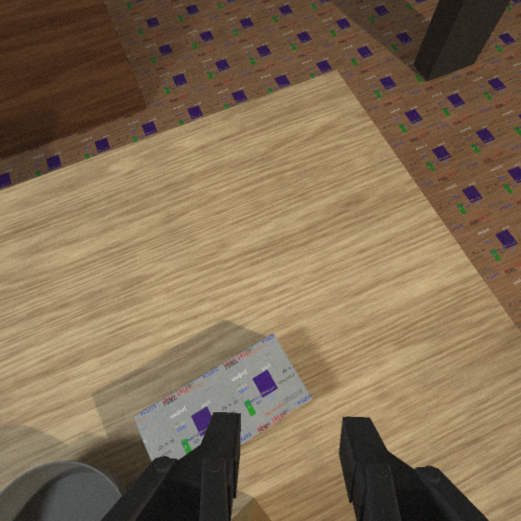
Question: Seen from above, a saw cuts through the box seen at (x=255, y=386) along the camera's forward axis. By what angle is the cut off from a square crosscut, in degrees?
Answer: 30

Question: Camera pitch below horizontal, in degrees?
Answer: 68

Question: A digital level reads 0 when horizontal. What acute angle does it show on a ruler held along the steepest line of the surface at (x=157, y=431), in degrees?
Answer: 0

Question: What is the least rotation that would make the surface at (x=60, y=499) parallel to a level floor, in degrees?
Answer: 0

